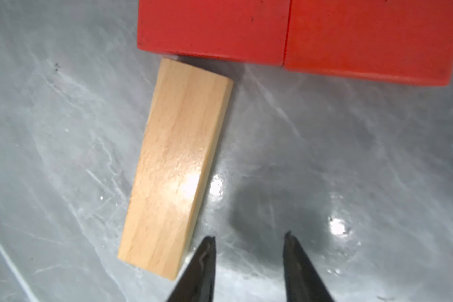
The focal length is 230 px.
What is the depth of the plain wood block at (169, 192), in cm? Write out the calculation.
True size ≈ 8.8 cm
Opposite edges: (151, 272), (198, 67)
Size in the image = √((198 - 151)² + (272 - 67)²) = 210 px
Distance = focal length × true size / size in the image = 230 × 8.8 / 210 = 9.6 cm
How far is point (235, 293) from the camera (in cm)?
11.5
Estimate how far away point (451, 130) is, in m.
0.096
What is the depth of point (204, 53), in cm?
9.0
